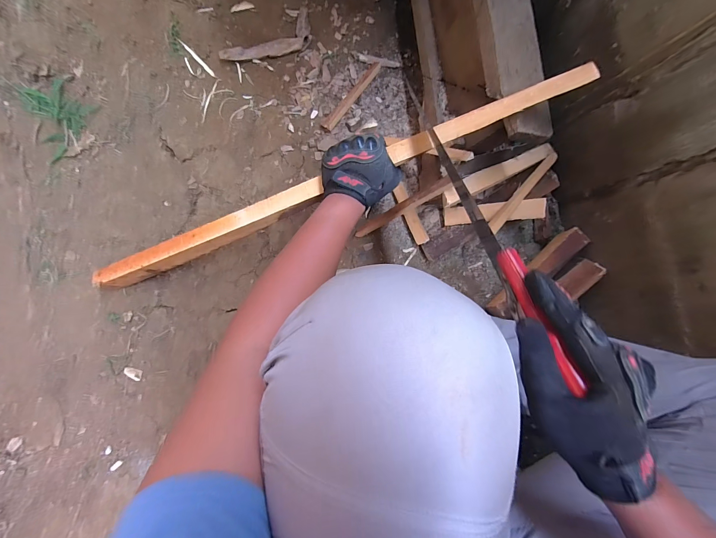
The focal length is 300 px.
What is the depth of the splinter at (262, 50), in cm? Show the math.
Endpoints: (219, 59), (304, 43)
Physical size ≈ 18.0 cm
Size in pixels = √((304 - 219)² + (59 - 43)²) = 86 px
Distance from the camera = focal length × physical size / size in pixels = 300 × 18.0 / 86 = 62.8 cm
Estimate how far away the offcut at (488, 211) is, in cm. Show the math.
Endpoints: (443, 216), (546, 208)
Physical size ≈ 22.1 cm
Size in pixels = √((546 - 443)² + (216 - 208)²) = 103 px
Distance from the camera = focal length × physical size / size in pixels = 300 × 22.1 / 103 = 64.4 cm
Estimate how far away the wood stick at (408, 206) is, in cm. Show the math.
Endpoints: (355, 235), (449, 181)
Physical size ≈ 21.1 cm
Size in pixels = √((449 - 355)² + (235 - 181)²) = 108 px
Distance from the camera = focal length × physical size / size in pixels = 300 × 21.1 / 108 = 58.6 cm
